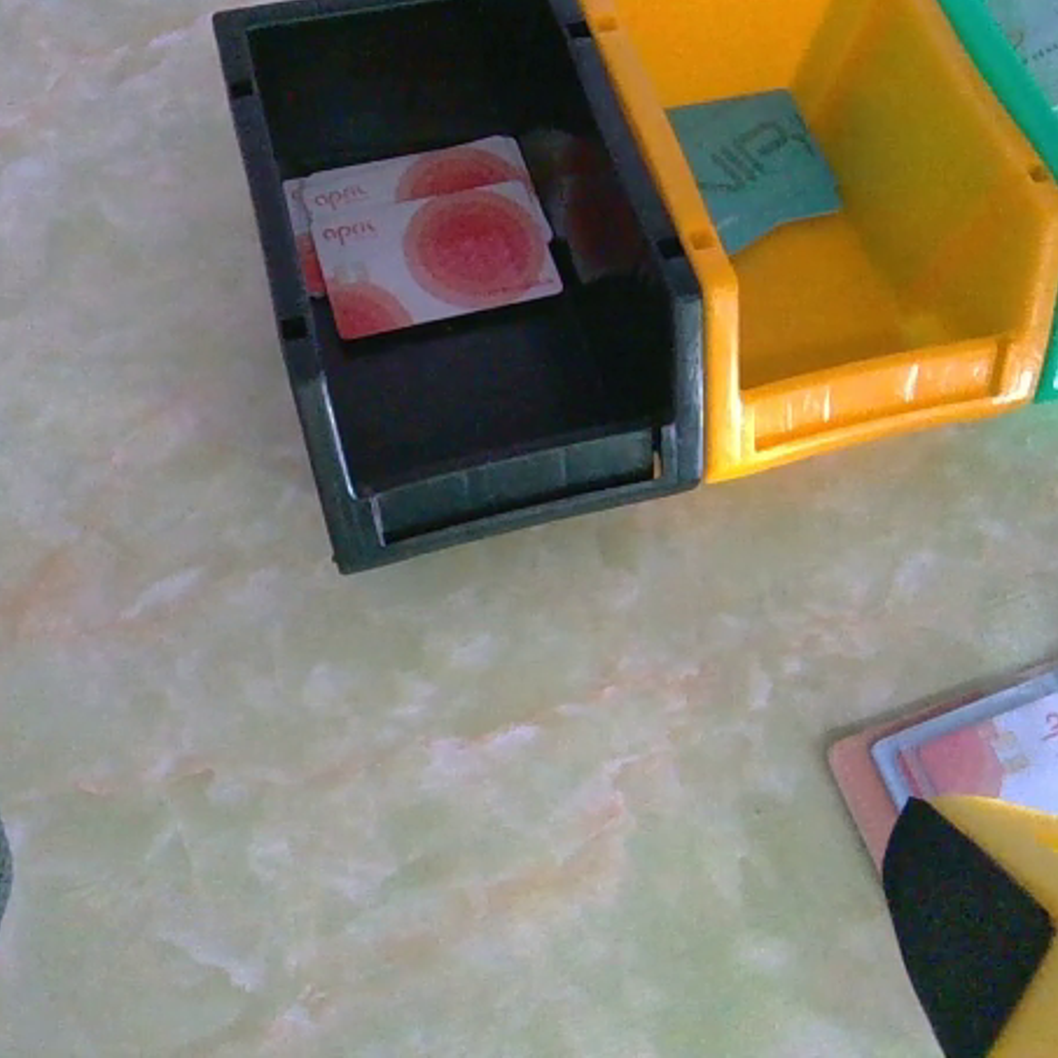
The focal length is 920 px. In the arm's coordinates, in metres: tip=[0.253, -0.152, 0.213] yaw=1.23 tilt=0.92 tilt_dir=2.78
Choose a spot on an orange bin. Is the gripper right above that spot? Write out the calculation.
Orange bin: pixel (858, 288)
Going straight down, the gripper lands at: (422, 858)
Offset right in the image ≈ 0.163 m
Offset up in the image ≈ 0.208 m
Image right, in the arm's axes = (cos(yaw), sin(yaw)) = (cos(1.23), sin(1.23)) = (0.334, 0.942)
Image up, in the arm's axes = (-sin(yaw), cos(yaw)) = (-0.942, 0.334)
Move = offset right · image right + offset up · image up = 0.163 · (0.334, 0.942) + 0.208 · (-0.942, 0.334) = (-0.141, 0.223) m
Goal = tip + move = (0.253, -0.152) + (-0.141, 0.223) = (0.112, 0.071) m
Length of the move = √((-0.141)² + 0.223²) = 0.264 m
Lined up (within 0.02 m)? 0.264 ≥ 0.02, so no
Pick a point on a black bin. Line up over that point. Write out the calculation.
Black bin: pixel (496, 416)
Going straight down, the gripper lands at: (422, 858)
Offset right in the image ≈ 0.022 m
Offset up in the image ≈ 0.147 m
Image right, in the arm's axes = (cos(yaw), sin(yaw)) = (cos(1.23), sin(1.23)) = (0.334, 0.942)
Image up, in the arm's axes = (-sin(yaw), cos(yaw)) = (-0.942, 0.334)
Move = offset right · image right + offset up · image up = 0.022 · (0.334, 0.942) + 0.147 · (-0.942, 0.334) = (-0.131, 0.070) m
Goal = tip + move = (0.253, -0.152) + (-0.131, 0.070) = (0.122, -0.082) m
Length of the move = √((-0.131)² + 0.070²) = 0.149 m
Lined up already (within 0.02 m)? 0.149 ≥ 0.02, so no
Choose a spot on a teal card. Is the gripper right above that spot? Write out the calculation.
Teal card: pixel (750, 166)
Going straight down, the gripper lands at: (422, 858)
Offset right in the image ≈ 0.125 m
Offset up in the image ≈ 0.261 m
Image right, in the arm's axes = (cos(yaw), sin(yaw)) = (cos(1.23), sin(1.23)) = (0.334, 0.942)
Image up, in the arm's axes = (-sin(yaw), cos(yaw)) = (-0.942, 0.334)
Move = offset right · image right + offset up · image up = 0.125 · (0.334, 0.942) + 0.261 · (-0.942, 0.334) = (-0.204, 0.205) m
Goal = tip + move = (0.253, -0.152) + (-0.204, 0.205) = (0.049, 0.053) m
Length of the move = √((-0.204)² + 0.205²) = 0.289 m
Lined up (within 0.02 m)? 0.289 ≥ 0.02, so no
